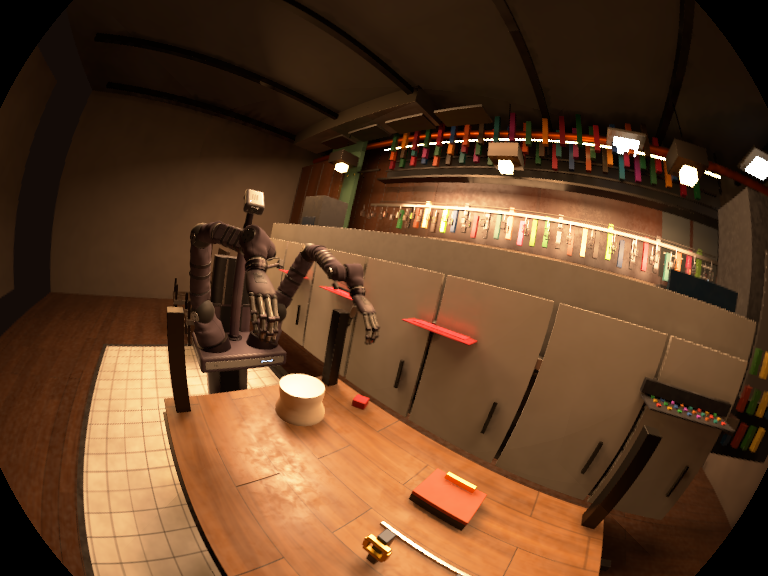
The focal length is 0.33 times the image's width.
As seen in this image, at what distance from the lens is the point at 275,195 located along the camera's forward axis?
15.429ft

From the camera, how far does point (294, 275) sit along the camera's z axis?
3.971 feet

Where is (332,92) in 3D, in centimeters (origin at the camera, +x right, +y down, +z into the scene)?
(-68.4, -259.7, 265.3)

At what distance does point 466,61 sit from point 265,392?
2961 millimetres

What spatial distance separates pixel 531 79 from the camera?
1504 mm

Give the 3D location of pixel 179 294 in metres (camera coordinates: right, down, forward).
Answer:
(-2.555, 0.081, 2.478)

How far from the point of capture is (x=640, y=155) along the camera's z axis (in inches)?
53.38

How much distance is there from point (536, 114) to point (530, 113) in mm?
74

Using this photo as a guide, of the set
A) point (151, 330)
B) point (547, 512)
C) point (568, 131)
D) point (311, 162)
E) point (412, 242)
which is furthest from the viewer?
point (311, 162)

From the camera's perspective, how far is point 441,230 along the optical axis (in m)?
3.04

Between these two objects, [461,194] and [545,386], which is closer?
[545,386]

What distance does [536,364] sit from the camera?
94.2cm

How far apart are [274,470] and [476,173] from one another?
11.451ft

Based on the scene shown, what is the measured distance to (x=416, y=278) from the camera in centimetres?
138.1

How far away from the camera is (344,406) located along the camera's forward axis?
33.78 inches

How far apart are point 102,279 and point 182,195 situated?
212.1cm

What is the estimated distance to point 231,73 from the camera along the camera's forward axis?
2068 millimetres

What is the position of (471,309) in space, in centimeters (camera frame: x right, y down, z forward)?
(41.7, 10.2, 116.6)

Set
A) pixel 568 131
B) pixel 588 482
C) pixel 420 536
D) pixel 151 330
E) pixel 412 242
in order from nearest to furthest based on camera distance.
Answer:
1. pixel 420 536
2. pixel 588 482
3. pixel 412 242
4. pixel 568 131
5. pixel 151 330

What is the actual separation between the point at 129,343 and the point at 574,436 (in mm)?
3829

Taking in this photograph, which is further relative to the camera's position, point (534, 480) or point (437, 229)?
point (437, 229)

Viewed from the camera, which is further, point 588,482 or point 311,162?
point 311,162

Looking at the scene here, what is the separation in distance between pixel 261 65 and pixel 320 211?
86.64 inches
